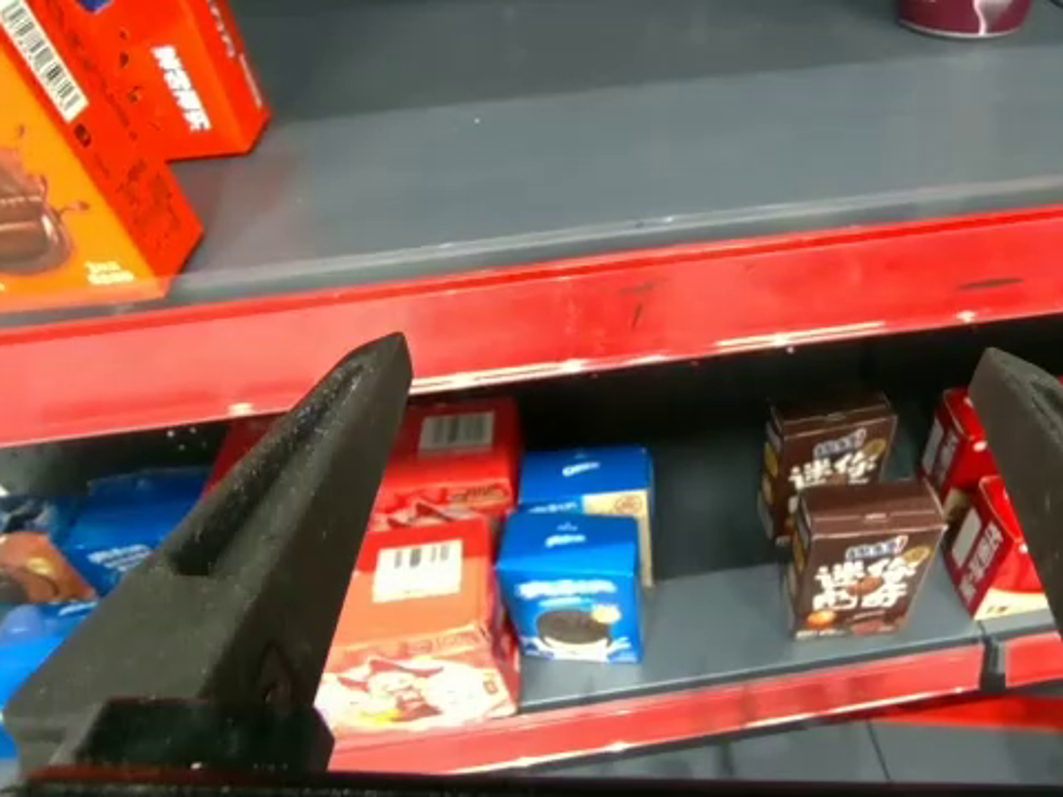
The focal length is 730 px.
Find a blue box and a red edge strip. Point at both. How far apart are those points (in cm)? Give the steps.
Blue box: pixel (568, 567), depth ≈ 48.3 cm
Red edge strip: pixel (218, 361), depth ≈ 26.1 cm
Offset in the image plane ≈ 16.3 cm
Depth offset = 48.3 − 26.1 = 22.2 cm
Straight-line distance = √(offset in the image plane² + depth offset²) = √(16.3² + 22.2²) = 27.5 cm
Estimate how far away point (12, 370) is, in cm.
25.4
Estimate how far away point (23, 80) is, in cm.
19.8
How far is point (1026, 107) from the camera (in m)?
0.304
